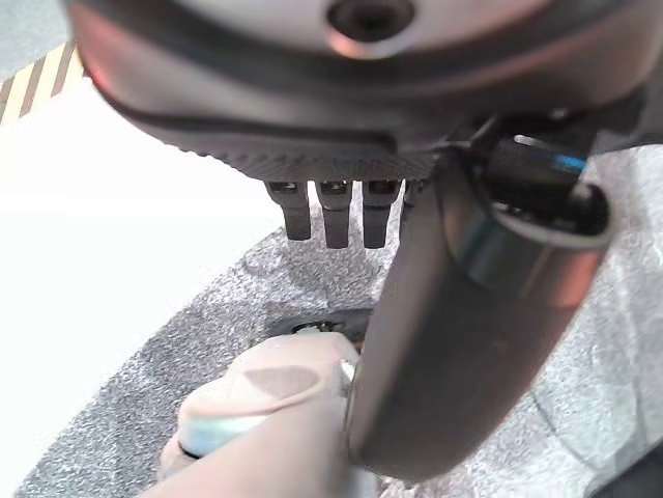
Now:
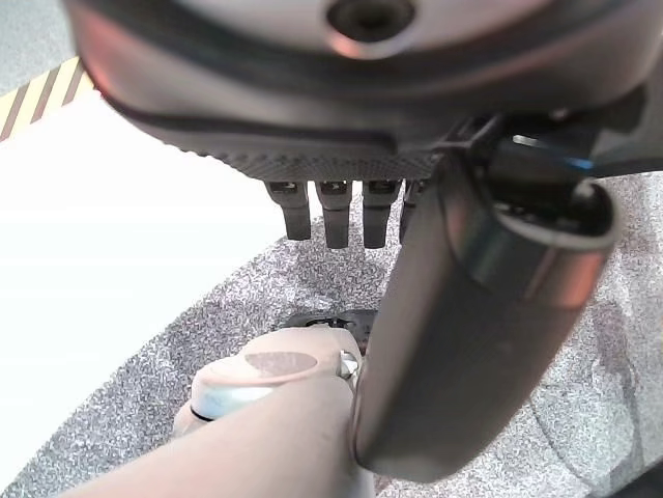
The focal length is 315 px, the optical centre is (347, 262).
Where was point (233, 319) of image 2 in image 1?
[217, 328]
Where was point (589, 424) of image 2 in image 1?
[591, 408]
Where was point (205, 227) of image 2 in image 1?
[180, 234]
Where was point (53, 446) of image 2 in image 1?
[39, 473]
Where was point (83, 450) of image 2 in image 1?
[71, 475]
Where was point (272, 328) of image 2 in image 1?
[260, 335]
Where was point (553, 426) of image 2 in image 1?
[555, 413]
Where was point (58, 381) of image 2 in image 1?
[39, 406]
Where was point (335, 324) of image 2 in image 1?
[324, 327]
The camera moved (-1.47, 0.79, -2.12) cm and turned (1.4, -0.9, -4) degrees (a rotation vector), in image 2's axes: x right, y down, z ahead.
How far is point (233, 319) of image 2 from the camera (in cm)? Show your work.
Same point in image 1: (217, 328)
Lens distortion: small
Without the rotation = (217, 328) rotated by (-1.4, 0.9, 4) degrees = (218, 327)
Disparity in x = 218 − 233 = -15 px
Pixels from centre = 218 − 347 = -129 px
Depth = (focal length × move right − pixels from centre × move ahead) / disparity = (315 × (-1.47) − (-129) × (-2.12)) / (-15) = (-463.05 − 273.48) / (-15) = -736.53 / (-15) = 49.1 cm
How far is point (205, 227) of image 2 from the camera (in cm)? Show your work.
Same point in image 1: (180, 234)
Lens distortion: small
Without the rotation = (180, 234) rotated by (-1.4, 0.9, 4) degrees = (189, 231)
Disparity in x = 189 − 205 = -16 px
Pixels from centre = 189 − 347 = -158 px
Depth = (focal length × move right − pixels from centre × move ahead) / disparity = (315 × (-1.47) − (-158) × (-2.12)) / (-16) = (-463.05 − 334.96) / (-16) = -798.01 / (-16) = 49.9 cm
